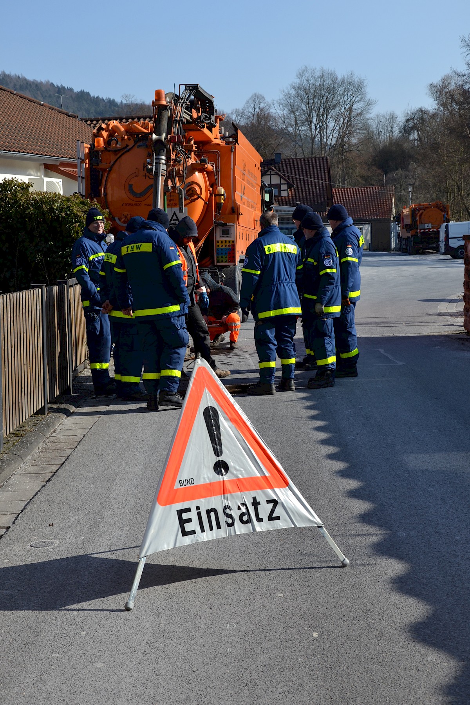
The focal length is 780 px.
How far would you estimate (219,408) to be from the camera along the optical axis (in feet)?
13.4

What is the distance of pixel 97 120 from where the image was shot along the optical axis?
3834cm

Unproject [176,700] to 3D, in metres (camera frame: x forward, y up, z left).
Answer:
(2.90, -1.29, 0.22)

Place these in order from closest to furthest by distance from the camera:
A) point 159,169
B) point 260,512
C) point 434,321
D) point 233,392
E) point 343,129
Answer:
point 260,512 < point 233,392 < point 159,169 < point 434,321 < point 343,129

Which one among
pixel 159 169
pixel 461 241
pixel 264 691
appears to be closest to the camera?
pixel 264 691

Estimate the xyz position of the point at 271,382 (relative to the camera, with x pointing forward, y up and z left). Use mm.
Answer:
(8789, -332, -411)

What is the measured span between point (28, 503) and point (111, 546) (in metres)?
1.07

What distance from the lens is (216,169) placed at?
13.4m

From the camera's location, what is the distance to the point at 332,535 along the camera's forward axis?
14.7 feet

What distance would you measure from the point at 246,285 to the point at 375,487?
3829 mm

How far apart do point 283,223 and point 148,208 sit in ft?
137

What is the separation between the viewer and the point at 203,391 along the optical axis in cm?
405

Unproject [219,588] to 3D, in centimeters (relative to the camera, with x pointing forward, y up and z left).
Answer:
(388, -117, 8)

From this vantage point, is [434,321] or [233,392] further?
[434,321]

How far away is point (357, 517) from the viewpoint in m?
4.74

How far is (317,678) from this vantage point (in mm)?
2998

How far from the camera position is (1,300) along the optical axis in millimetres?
6527

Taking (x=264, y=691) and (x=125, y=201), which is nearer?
(x=264, y=691)

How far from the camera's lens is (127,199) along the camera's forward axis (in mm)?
12406

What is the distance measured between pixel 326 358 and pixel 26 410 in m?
3.53

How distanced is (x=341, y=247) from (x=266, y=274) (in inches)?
54.9

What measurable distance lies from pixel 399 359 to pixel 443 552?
22.4 feet

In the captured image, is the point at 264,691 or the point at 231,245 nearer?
the point at 264,691
